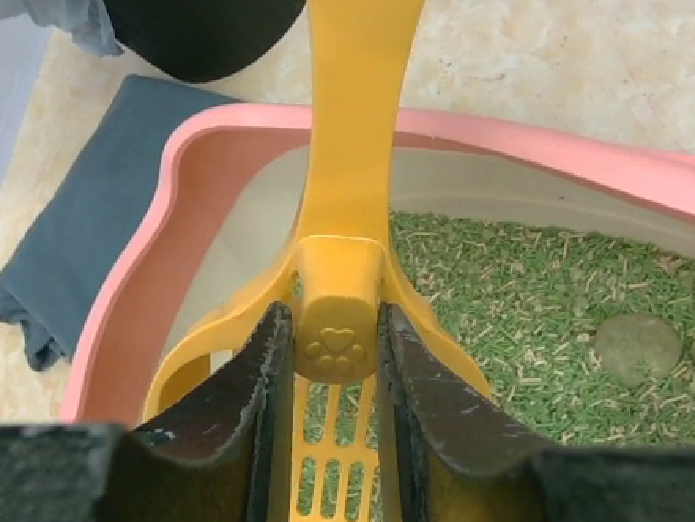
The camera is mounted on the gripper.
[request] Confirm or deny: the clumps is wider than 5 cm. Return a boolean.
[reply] False
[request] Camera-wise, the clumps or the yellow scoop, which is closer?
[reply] The yellow scoop
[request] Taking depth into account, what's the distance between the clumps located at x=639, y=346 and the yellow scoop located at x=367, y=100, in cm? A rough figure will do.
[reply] Approx. 22 cm
